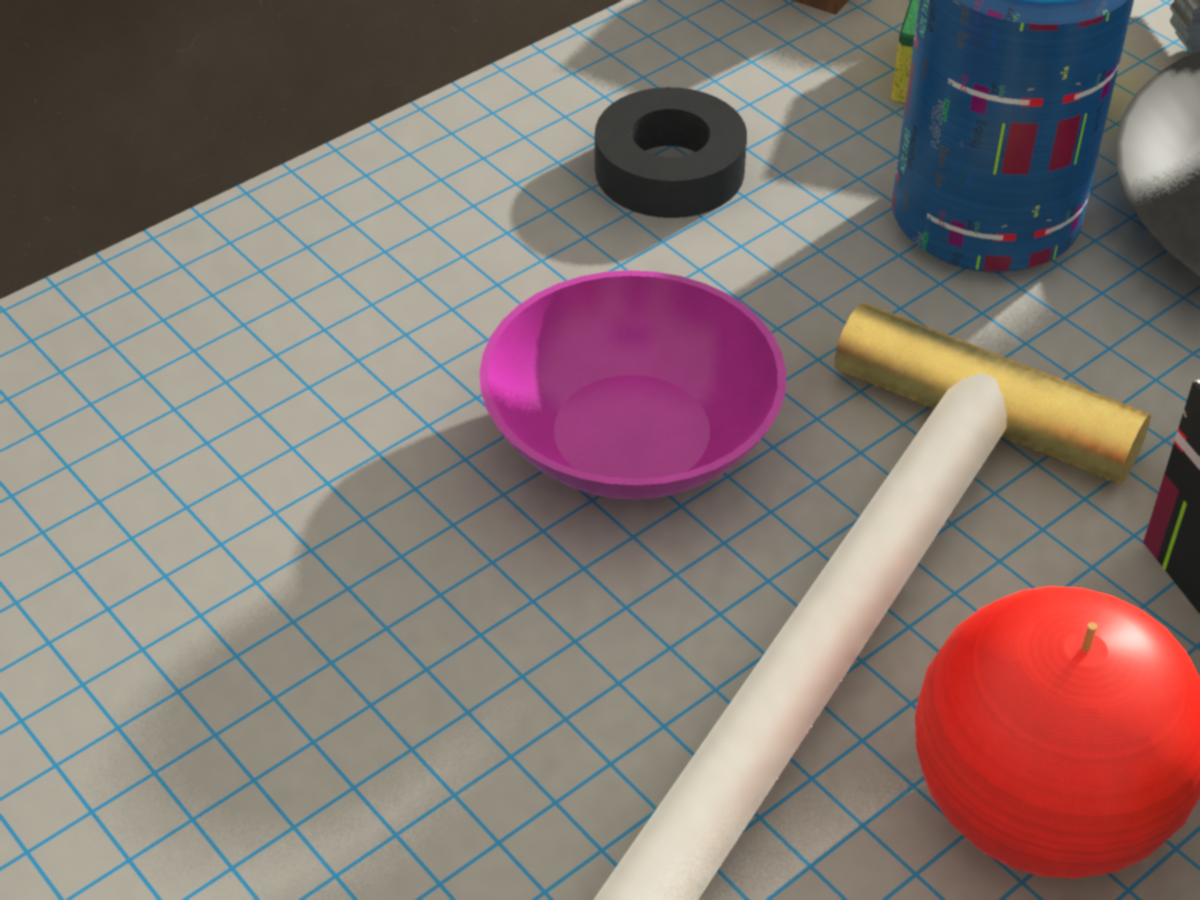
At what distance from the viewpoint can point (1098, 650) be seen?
540 mm

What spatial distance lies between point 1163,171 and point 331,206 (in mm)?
336

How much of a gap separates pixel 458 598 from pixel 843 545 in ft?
0.422

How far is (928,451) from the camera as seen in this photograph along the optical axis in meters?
0.663

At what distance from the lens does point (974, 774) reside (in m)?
0.541

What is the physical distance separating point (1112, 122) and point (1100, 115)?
0.117 m

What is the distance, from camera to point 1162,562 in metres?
0.659

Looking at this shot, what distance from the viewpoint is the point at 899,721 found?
61.8 centimetres

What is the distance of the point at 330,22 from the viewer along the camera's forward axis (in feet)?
3.162

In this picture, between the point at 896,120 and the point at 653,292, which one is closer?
the point at 653,292

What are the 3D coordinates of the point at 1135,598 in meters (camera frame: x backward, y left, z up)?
(-0.652, -0.178, -0.049)

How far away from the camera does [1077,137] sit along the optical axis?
2.352ft

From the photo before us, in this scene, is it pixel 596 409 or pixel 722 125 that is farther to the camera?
pixel 722 125

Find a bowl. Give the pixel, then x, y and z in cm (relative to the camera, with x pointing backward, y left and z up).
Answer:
[632,382], at (-71.7, -1.2, 2.5)

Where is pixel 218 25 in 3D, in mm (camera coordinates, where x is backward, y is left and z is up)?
(-919, 179, 199)

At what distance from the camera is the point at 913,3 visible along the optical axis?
2.720ft

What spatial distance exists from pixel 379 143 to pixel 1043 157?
276mm

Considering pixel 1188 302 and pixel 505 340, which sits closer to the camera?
pixel 505 340
